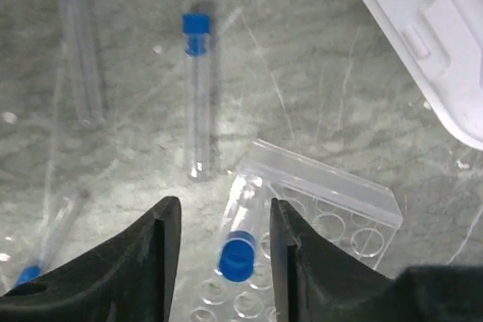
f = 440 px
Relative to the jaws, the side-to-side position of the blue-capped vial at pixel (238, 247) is 0.2 inches to the right.
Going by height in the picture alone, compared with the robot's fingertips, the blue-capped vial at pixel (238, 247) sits lower.
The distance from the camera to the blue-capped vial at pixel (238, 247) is 6.1 inches.
